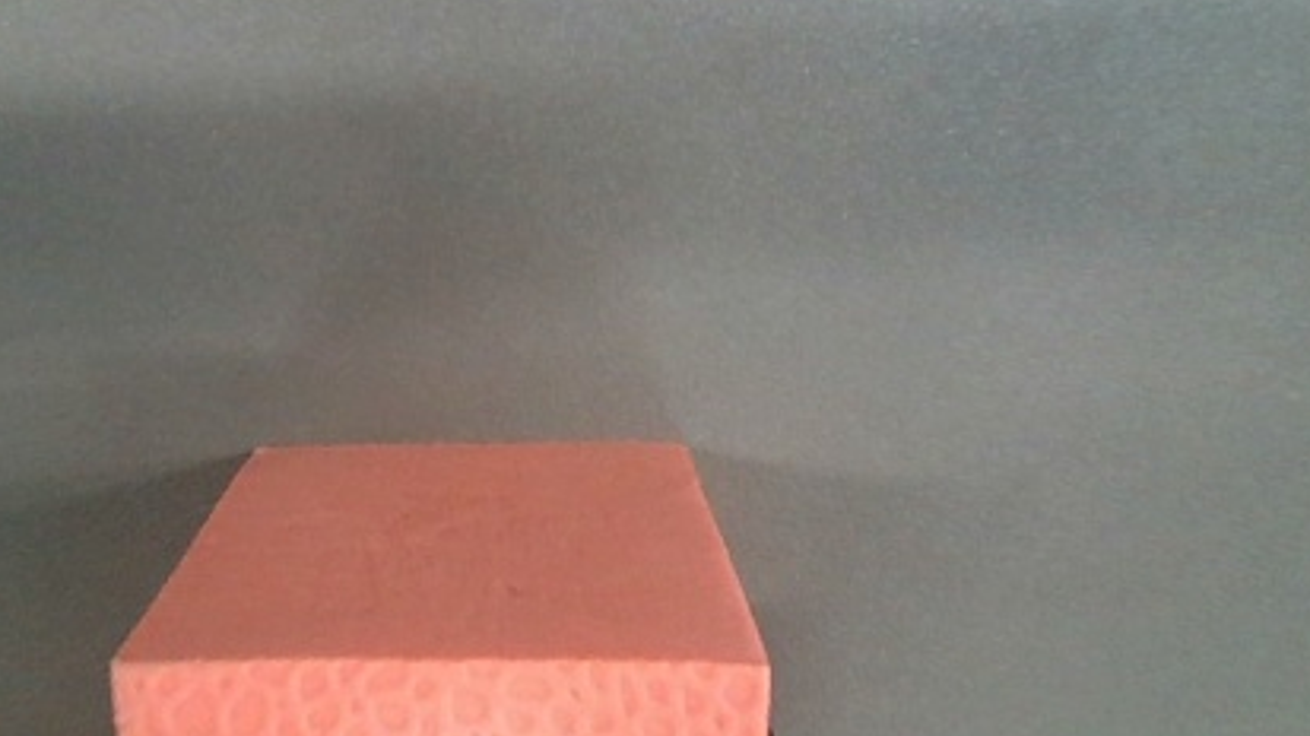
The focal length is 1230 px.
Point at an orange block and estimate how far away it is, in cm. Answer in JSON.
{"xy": [439, 693], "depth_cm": 11.2}
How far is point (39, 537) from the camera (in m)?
0.171
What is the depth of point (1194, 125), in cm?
15.6
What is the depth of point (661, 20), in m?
0.153
